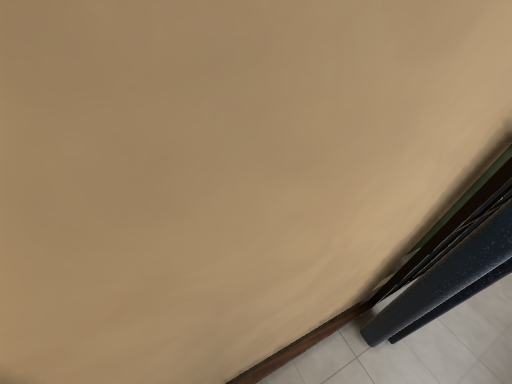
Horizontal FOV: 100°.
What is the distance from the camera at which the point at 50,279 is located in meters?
0.342

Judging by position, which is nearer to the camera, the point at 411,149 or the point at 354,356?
the point at 411,149

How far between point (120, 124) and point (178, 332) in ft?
2.230

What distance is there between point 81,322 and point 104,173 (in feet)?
1.205

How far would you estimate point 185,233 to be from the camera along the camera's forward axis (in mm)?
416

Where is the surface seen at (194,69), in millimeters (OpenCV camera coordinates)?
(-72, -143, 252)

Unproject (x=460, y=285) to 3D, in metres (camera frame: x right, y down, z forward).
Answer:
(1.095, 0.501, 1.160)

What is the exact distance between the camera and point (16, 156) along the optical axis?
0.746 feet

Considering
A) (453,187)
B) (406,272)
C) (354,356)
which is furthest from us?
(354,356)

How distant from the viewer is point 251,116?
1.063 ft

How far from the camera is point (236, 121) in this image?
318 millimetres

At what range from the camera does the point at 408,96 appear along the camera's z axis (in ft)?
1.529

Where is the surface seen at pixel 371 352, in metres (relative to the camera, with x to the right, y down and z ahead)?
(0.991, 1.376, 1.857)

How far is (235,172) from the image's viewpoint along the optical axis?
37.8 cm

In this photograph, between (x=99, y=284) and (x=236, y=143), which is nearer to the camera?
(x=236, y=143)

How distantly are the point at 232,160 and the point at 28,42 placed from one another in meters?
0.245

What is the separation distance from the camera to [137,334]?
0.573 meters

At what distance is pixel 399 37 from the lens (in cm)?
35.7

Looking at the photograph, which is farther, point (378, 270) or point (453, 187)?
point (378, 270)

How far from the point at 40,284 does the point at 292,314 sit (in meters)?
1.172

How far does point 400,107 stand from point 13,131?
2.068 feet

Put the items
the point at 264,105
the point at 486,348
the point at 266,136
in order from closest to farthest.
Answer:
the point at 264,105, the point at 266,136, the point at 486,348

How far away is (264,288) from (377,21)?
0.771 meters
